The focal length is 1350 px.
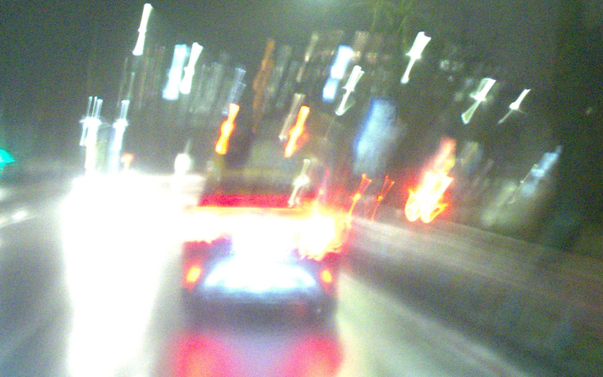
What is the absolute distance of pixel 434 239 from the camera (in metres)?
19.8

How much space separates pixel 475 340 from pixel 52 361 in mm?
4082

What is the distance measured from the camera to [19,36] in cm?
3908

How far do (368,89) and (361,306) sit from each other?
2468 centimetres

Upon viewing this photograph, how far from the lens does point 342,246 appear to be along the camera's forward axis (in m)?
13.7

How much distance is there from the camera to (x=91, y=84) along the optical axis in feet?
209

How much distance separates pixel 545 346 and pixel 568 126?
3482 millimetres

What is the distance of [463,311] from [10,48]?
86.3 ft

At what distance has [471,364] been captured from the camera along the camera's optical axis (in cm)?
1140

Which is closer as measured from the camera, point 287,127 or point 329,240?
point 329,240

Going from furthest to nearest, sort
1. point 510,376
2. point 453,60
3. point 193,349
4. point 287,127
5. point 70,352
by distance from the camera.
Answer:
point 287,127 → point 453,60 → point 193,349 → point 70,352 → point 510,376

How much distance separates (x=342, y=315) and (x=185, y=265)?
1.67m

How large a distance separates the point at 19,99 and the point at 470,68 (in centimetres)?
2662

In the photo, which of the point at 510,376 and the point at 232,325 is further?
the point at 232,325

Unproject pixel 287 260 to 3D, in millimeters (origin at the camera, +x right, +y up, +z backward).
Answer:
(-145, -723, -13555)

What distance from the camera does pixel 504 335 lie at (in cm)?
1266

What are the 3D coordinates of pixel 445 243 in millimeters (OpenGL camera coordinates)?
(1895, -721, -17749)

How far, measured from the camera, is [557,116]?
14552mm

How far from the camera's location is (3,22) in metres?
39.0

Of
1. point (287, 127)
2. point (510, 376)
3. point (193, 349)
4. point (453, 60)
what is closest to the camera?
point (510, 376)

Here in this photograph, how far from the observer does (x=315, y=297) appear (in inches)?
534

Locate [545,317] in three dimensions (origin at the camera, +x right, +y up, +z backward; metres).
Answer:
(2.62, -1.38, -14.52)

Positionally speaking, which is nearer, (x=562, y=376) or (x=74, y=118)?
(x=562, y=376)
